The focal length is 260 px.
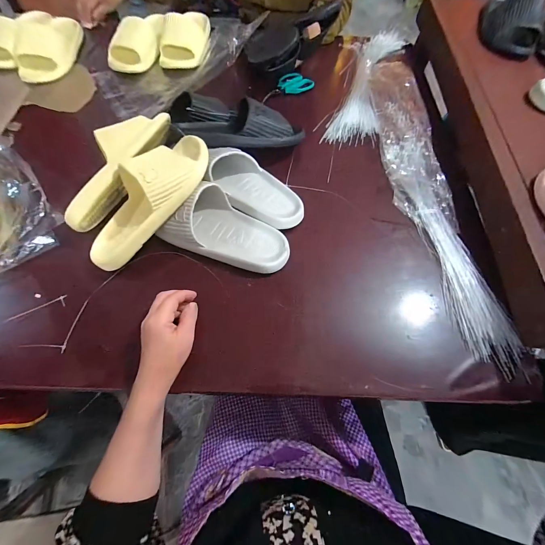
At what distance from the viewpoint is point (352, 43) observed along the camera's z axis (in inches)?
29.55

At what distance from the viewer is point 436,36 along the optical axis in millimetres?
699

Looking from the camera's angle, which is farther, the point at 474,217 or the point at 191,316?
the point at 474,217

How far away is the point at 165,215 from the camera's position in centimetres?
40.3

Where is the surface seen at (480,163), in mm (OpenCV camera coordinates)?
(399, -208, 496)

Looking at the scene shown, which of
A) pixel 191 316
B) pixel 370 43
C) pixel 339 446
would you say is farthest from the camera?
pixel 370 43

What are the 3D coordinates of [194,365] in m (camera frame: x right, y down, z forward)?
(-0.167, 0.199, 0.553)

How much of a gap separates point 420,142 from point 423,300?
355 millimetres

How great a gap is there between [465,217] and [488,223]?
63mm

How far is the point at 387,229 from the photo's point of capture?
1.609ft

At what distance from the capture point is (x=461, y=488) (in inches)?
36.52

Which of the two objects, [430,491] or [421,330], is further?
[430,491]

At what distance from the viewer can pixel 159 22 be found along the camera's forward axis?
66.3cm

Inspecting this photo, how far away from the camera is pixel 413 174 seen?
52.9 centimetres

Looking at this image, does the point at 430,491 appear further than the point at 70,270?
Yes

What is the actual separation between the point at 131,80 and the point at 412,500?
1559 millimetres

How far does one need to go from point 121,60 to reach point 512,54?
3.161 ft

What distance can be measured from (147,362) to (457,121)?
29.69 inches

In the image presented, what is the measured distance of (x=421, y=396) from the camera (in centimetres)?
42.7

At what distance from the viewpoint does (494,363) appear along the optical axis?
382mm

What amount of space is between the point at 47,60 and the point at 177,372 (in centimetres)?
83.4

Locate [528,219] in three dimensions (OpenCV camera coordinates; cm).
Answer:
(40.1, -8.3, 40.5)

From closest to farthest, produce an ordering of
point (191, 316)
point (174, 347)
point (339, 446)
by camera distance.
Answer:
point (174, 347)
point (191, 316)
point (339, 446)
